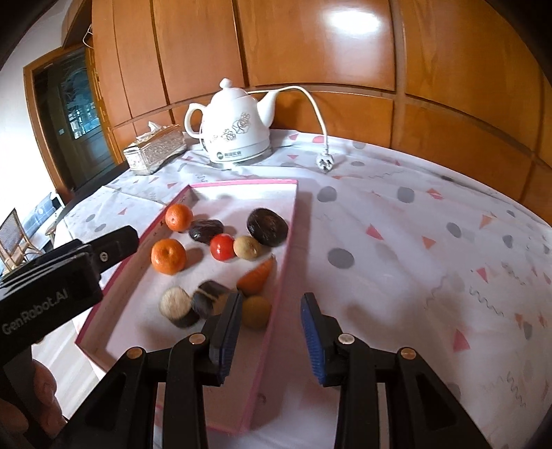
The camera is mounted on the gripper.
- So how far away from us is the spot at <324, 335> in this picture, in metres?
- ~0.077 metres
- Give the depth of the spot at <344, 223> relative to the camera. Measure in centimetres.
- ~26.3 centimetres
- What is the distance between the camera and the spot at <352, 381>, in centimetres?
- ~5.1 centimetres
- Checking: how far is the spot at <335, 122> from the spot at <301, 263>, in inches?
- ~15.0 inches
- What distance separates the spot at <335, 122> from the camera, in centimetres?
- ~45.0 centimetres
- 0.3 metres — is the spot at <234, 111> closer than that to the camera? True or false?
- false
